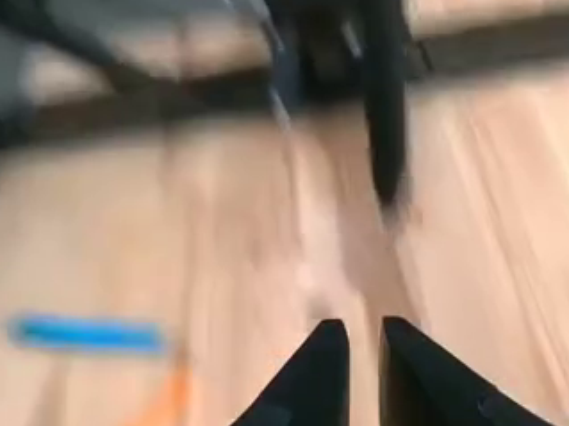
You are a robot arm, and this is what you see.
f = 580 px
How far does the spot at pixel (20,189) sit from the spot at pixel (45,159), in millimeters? Looks like 44 millimeters.
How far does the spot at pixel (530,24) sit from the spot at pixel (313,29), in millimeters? Looks like 235 millimeters.
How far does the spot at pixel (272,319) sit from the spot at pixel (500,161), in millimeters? Looks like 241 millimeters.
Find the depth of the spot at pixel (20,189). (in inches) That's 23.2 inches.
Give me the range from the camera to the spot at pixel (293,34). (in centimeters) The depth is 56.4 centimeters.
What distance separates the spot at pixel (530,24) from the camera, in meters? It's roughly 0.597 meters from the lens.
